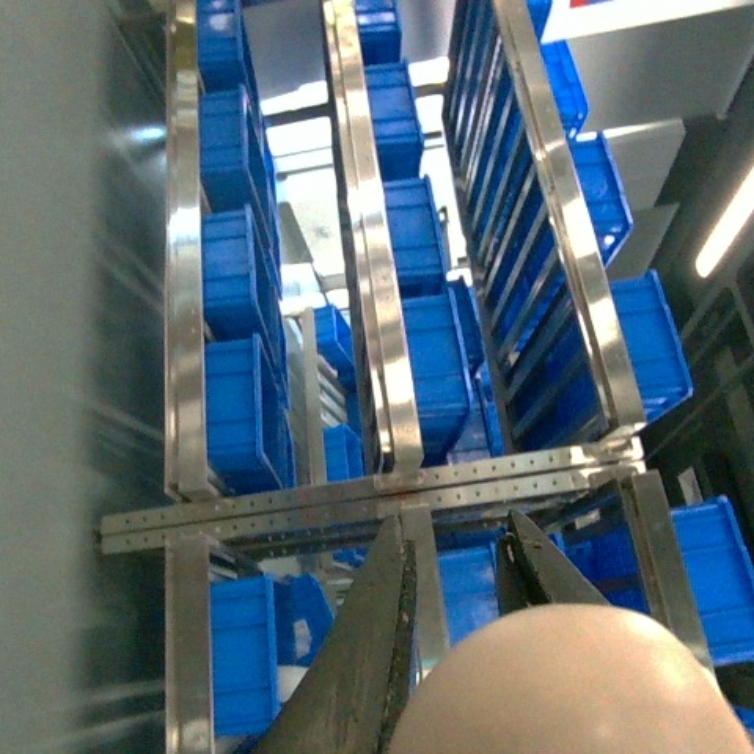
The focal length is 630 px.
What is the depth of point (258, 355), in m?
1.724
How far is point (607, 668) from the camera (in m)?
0.064
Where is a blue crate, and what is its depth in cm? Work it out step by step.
Pixel: (412, 215)
Edges: (391, 241), (440, 233)
Apparent size = sqrt((440 - 391)^2 + (241 - 233)^2) = 50 px
Actual size ≈ 14.3 cm
Distance from the camera = focal length * actual size / apparent size = 630 * 14.3 / 50 = 180.2 cm
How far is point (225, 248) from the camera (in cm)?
183.3
